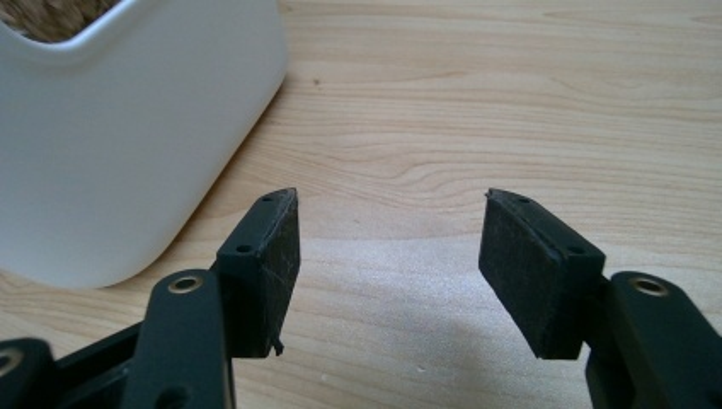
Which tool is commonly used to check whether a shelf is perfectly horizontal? A spirit level
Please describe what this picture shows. The open black jaws of a gripper are positioned above a light wooden surface, with part of a white container holding brown material at the upper left.
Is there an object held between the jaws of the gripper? No, nothing is held between them.
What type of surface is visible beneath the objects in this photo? A light wood-grain surface
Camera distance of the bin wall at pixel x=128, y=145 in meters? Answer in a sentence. Looking through the camera, the bin wall at pixel x=128, y=145 is about 0.121 m away.
